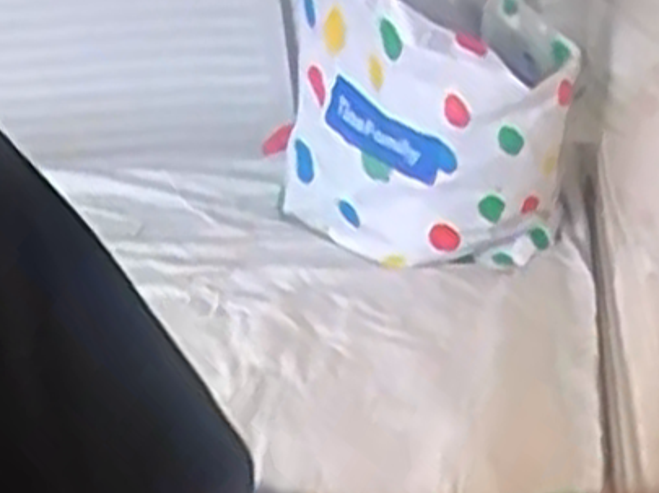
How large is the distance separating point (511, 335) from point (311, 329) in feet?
0.672

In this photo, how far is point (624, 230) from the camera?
4.012 feet

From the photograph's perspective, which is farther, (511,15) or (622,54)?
(622,54)

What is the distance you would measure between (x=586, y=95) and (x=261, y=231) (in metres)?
0.501

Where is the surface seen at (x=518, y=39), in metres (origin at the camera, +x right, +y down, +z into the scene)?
(0.201, -0.220, 1.296)

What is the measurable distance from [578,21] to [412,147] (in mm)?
562

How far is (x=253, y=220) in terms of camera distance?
158.2 cm

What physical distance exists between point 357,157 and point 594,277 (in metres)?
0.297

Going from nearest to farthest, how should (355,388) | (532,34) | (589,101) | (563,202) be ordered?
1. (355,388)
2. (532,34)
3. (563,202)
4. (589,101)

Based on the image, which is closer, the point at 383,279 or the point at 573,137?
the point at 383,279

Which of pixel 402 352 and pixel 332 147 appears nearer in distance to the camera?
pixel 402 352

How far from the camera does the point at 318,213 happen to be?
148.0 centimetres

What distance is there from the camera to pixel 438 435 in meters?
1.040

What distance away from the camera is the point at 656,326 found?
1156 mm

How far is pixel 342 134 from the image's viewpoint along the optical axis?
1.360 m

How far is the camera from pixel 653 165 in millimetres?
1160

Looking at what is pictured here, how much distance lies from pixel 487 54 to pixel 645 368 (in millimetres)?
355

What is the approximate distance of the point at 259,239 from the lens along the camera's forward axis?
1542 millimetres

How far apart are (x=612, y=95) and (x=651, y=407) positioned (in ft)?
1.796

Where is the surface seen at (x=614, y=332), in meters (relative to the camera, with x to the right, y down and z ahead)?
(0.290, 0.088, 1.230)

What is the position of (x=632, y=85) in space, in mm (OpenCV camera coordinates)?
(367, -195, 1472)

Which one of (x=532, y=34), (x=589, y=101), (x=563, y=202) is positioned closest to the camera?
(x=532, y=34)

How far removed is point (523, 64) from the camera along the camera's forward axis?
127.9 cm
